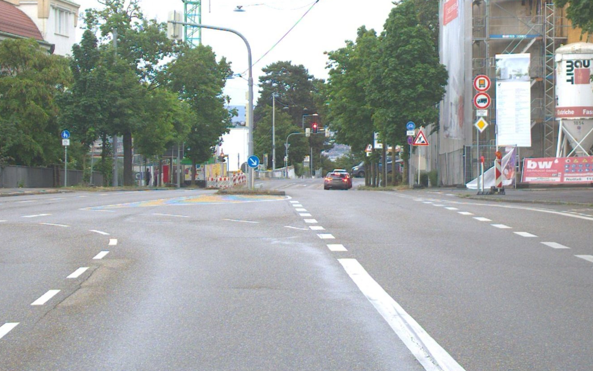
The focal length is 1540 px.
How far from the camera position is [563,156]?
2799 inches

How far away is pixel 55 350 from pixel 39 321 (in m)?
2.02

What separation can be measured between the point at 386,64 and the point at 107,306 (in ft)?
209

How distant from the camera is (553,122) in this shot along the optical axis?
76413mm

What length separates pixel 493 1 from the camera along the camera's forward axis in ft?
256

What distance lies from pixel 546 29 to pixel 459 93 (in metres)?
5.31

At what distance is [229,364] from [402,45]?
218ft

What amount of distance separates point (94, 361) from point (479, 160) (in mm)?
62717

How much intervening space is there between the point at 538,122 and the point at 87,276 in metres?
56.1

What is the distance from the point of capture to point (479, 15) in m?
77.3

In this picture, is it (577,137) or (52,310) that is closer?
(52,310)

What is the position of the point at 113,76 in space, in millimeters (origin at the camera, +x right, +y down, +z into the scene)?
(-9258, -5503, 77861)

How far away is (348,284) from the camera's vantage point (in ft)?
56.2

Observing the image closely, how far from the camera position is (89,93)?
7830 centimetres

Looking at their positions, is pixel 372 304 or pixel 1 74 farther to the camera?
pixel 1 74

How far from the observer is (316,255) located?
70.8 feet

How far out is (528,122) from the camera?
7224 cm

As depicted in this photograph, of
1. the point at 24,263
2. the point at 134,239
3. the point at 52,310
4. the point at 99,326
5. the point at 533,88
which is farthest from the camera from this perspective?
the point at 533,88

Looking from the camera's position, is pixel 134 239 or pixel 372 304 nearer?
pixel 372 304

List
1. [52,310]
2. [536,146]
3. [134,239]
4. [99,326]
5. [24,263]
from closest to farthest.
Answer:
[99,326] → [52,310] → [24,263] → [134,239] → [536,146]

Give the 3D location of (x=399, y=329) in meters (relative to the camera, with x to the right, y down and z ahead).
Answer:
(0.85, 1.18, 12.79)

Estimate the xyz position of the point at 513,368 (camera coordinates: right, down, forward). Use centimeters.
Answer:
(151, 126, 1078)

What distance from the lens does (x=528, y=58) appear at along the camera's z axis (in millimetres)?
72068
